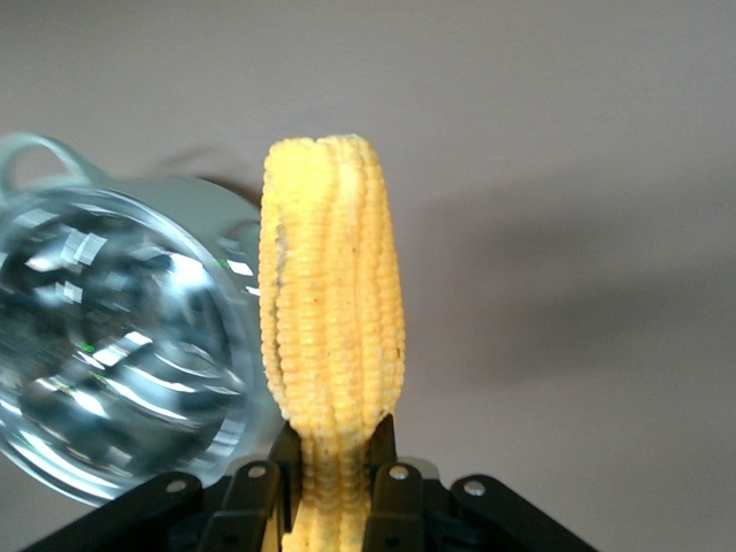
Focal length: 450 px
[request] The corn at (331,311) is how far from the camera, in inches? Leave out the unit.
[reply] 5.4
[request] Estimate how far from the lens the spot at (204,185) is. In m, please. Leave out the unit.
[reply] 0.371
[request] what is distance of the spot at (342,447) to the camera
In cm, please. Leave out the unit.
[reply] 13.9
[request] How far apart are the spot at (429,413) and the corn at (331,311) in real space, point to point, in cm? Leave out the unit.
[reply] 31.1
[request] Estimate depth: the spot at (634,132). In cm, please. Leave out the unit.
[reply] 33.7
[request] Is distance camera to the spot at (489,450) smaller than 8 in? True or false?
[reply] false
